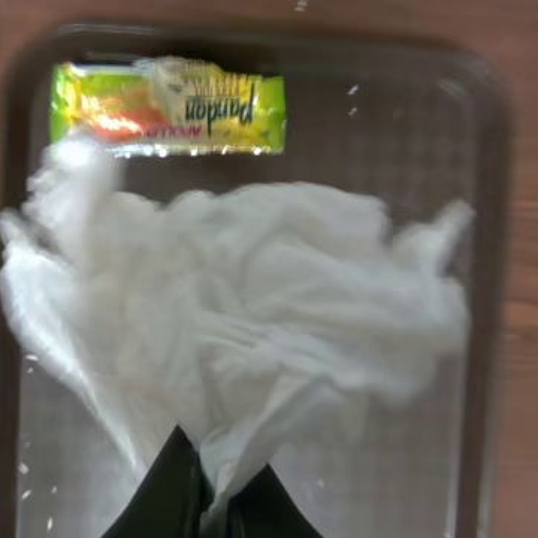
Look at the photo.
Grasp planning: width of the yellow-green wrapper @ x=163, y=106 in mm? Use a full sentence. To fit around the yellow-green wrapper @ x=163, y=106, the fingers should spread 52 mm.
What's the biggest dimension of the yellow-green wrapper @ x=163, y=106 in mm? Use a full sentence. Judging from the image, the yellow-green wrapper @ x=163, y=106 is about 132 mm long.
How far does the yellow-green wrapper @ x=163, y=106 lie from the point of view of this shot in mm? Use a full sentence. The distance between the lens and the yellow-green wrapper @ x=163, y=106 is 270 mm.
